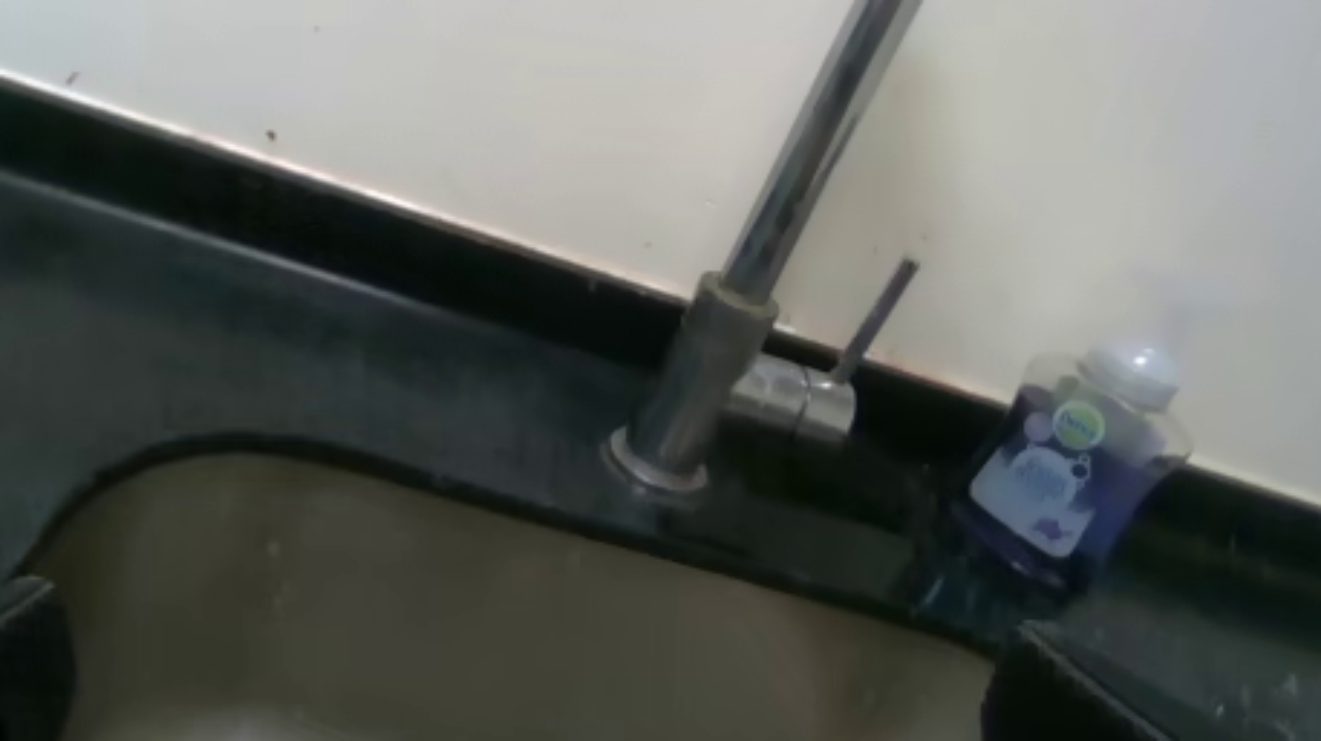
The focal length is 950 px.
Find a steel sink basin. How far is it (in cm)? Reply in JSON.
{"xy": [382, 661], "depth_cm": 40.5}
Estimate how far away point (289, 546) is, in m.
0.378
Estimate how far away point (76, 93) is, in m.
0.453
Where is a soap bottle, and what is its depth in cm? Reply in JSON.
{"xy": [1088, 445], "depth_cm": 43.7}
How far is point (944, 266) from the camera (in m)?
0.496
